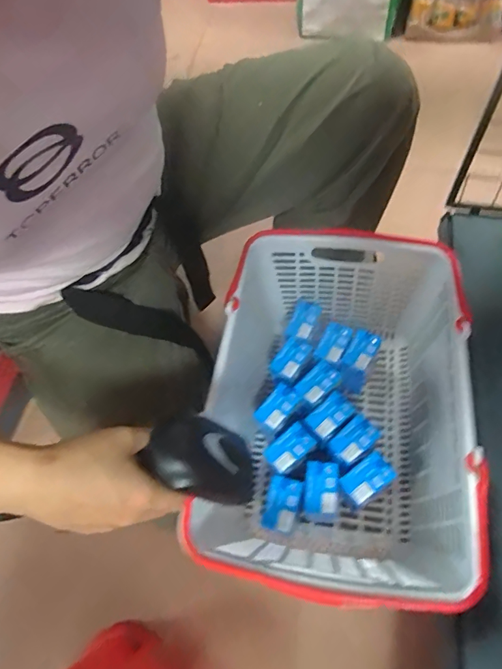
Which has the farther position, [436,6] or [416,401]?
[436,6]

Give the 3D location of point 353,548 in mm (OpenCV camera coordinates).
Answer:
(150, 303, 640)

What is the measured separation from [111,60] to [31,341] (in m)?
0.352

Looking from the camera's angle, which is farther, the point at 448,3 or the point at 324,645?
the point at 448,3

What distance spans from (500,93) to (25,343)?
664 millimetres

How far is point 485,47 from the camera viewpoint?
1.103 metres

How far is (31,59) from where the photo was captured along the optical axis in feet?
0.653

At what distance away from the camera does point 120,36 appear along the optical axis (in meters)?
0.221

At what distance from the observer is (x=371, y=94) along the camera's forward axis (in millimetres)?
452

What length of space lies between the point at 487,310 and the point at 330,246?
0.884 ft

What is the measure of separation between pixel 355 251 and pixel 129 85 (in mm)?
438

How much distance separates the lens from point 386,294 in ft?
2.257

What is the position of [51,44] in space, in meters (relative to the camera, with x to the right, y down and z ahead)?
(-0.095, -0.139, 0.200)

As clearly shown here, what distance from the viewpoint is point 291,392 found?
643 millimetres

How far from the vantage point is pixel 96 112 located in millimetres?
245

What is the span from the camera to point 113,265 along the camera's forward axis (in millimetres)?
470

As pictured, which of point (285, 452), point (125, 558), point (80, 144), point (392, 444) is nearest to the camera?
point (80, 144)

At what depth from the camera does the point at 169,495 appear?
36.4 centimetres

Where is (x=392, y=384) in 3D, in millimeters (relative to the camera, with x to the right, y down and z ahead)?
(243, 83, 731)

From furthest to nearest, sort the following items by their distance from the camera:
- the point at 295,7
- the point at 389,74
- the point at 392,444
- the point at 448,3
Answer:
the point at 295,7
the point at 448,3
the point at 392,444
the point at 389,74

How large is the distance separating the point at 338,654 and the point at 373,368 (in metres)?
0.413

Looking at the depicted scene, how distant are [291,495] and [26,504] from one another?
1.125 feet

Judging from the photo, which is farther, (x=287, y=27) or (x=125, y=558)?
(x=287, y=27)
